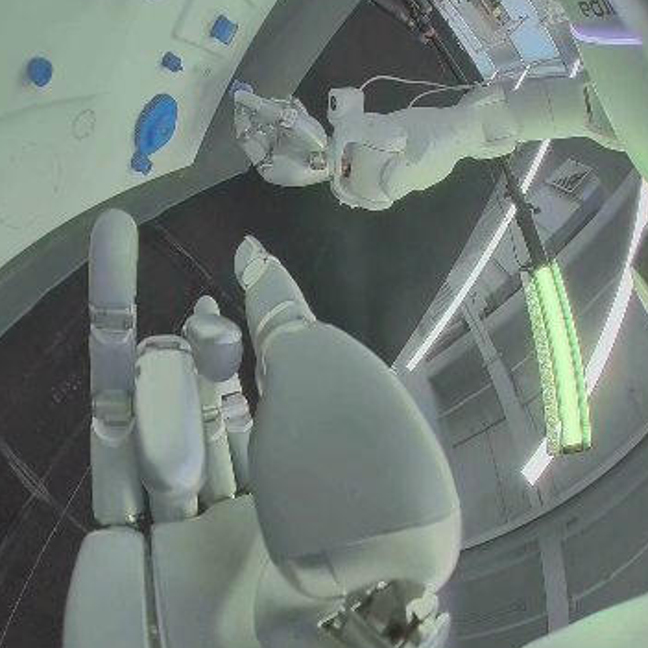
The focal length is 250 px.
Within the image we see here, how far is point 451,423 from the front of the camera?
253.2cm

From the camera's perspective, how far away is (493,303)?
125.79 inches

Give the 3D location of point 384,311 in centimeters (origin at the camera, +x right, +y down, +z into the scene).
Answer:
(31.7, -5.5, 129.3)

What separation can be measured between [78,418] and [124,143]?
688 mm

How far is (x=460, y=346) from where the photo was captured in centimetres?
277.5

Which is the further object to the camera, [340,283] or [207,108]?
[340,283]

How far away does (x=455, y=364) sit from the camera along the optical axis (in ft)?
8.966

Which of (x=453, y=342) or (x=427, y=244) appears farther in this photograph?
(x=453, y=342)

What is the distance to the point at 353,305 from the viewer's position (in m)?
1.261

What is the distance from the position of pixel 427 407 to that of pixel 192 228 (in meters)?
2.532

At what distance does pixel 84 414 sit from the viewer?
1.599 ft

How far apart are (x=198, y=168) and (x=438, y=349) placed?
10.428 ft

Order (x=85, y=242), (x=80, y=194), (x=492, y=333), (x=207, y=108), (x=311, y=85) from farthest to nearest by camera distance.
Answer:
(x=492, y=333) → (x=311, y=85) → (x=207, y=108) → (x=85, y=242) → (x=80, y=194)

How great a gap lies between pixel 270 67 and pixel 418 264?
3.401 ft

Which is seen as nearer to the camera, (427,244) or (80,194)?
(80,194)

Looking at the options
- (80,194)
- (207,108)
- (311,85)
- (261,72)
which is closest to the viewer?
(80,194)

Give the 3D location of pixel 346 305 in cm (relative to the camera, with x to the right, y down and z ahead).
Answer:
(11.1, -7.4, 125.4)

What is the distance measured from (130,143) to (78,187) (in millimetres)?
73

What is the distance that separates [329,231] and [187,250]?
2.070ft

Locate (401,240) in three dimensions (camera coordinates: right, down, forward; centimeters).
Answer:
(38.6, -32.6, 119.5)

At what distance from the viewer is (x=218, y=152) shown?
1.563 feet

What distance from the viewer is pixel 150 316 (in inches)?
29.06

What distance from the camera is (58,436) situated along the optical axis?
0.399 metres
